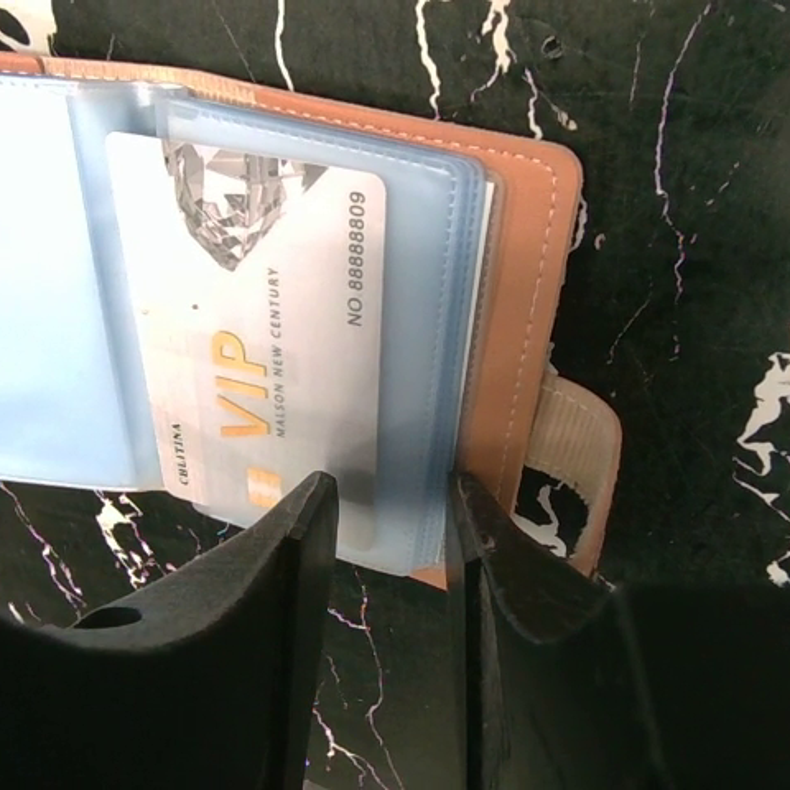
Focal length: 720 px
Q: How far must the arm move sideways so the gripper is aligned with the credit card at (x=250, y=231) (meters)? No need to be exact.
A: 0.02 m left
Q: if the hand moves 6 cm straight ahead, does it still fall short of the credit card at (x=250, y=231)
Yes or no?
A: no
